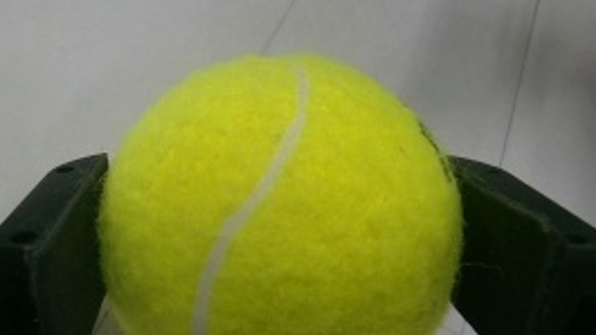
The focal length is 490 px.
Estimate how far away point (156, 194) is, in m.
0.078
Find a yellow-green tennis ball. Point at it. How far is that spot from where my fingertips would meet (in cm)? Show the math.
Where the fingertips would meet: pixel (261, 210), depth ≈ 10.8 cm
Yellow-green tennis ball: pixel (282, 223), depth ≈ 7.1 cm
Forward = object depth − fingertip depth = 7.1 − 10.8 = -3.7 cm
Right of the fingertips ≈ 0.1 cm
Down from the fingertips ≈ 0.3 cm
Straight-line distance = √(forward² + right² + down²) = √((-3.7)² + 0.1² + 0.3²) = 3.7 cm
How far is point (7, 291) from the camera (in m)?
0.074
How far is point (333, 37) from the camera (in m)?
0.179
